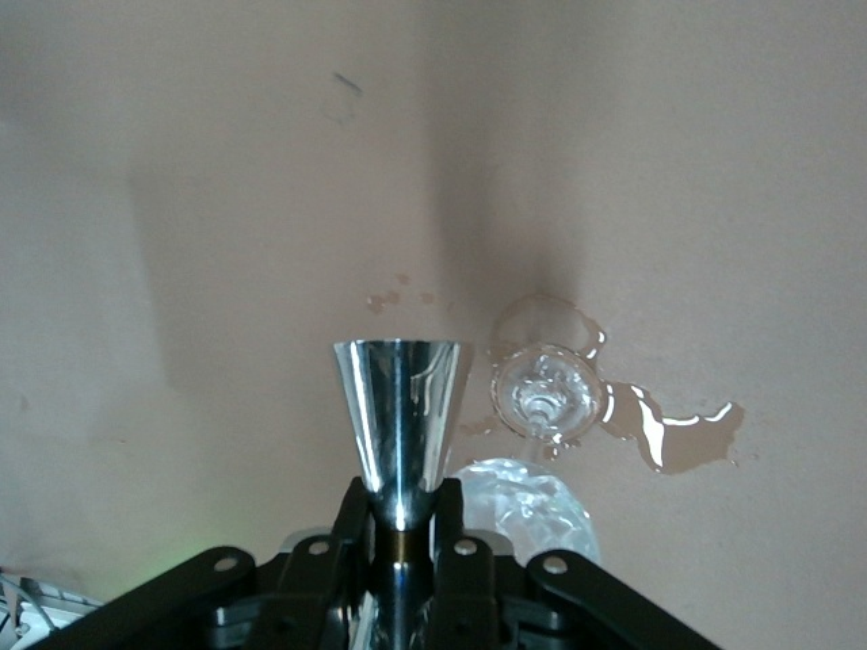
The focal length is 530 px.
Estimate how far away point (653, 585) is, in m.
0.361
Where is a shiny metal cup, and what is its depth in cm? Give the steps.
Position in the image: (401, 385)
Opposite edges: (403, 340), (403, 530)
Size in the image = 530 - 340 = 190 px
Real size: about 5.0 cm
Depth = focal length * real size / size in the image = 530 * 5.0 / 190 = 13.9 cm
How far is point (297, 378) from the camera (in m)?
0.390
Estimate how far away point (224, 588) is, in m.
0.104
